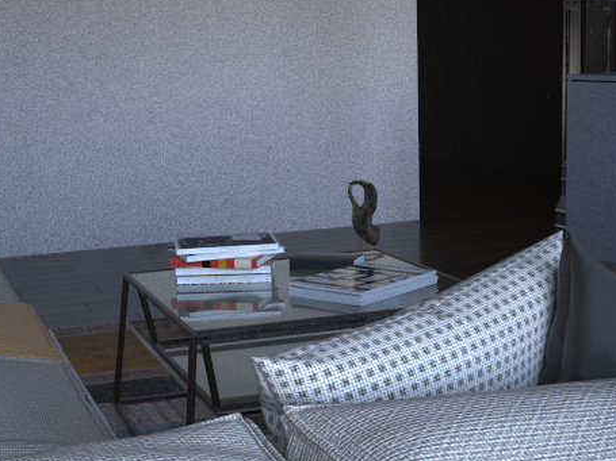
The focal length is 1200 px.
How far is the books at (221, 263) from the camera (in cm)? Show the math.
Edge pixels: (168, 262), (270, 262)
Physical size: about 27.1 cm
Size in the image = 270 - 168 = 102 px
Depth = focal length * physical size / size in the image = 1200 * 27.1 / 102 = 318.8 cm
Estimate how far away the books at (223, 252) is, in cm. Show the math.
Edge pixels: (175, 251), (284, 252)
Physical size: about 28.9 cm
Size in the image = sqrt((284 - 175)^2 + (252 - 251)^2) = 109 px
Depth = focal length * physical size / size in the image = 1200 * 28.9 / 109 = 318.2 cm
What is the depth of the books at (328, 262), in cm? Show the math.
Edge pixels: (289, 260), (358, 257)
Physical size: about 18.8 cm
Size in the image = sqrt((358 - 289)^2 + (260 - 257)^2) = 69 px
Depth = focal length * physical size / size in the image = 1200 * 18.8 / 69 = 327.0 cm
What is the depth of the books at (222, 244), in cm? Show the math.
Edge pixels: (175, 248), (279, 243)
Physical size: about 27.6 cm
Size in the image = sqrt((279 - 175)^2 + (248 - 243)^2) = 104 px
Depth = focal length * physical size / size in the image = 1200 * 27.6 / 104 = 318.5 cm
